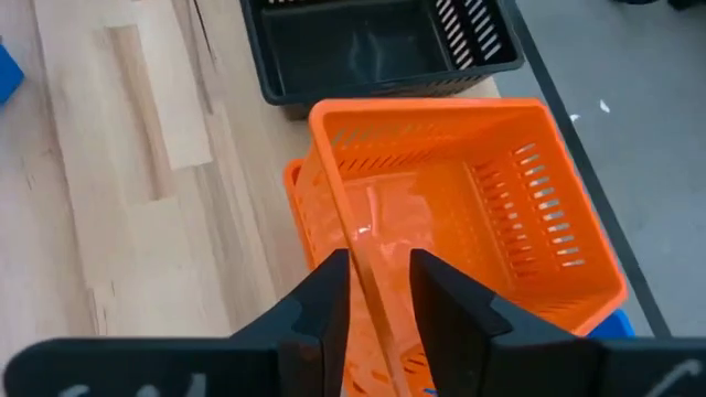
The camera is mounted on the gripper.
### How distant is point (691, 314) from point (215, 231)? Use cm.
approx 190.7 cm

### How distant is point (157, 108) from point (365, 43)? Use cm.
approx 25.0 cm

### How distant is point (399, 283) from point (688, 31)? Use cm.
approx 250.8 cm

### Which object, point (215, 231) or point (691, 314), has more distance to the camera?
Point (691, 314), it's more distant.

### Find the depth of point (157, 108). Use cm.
37.6 cm or so.

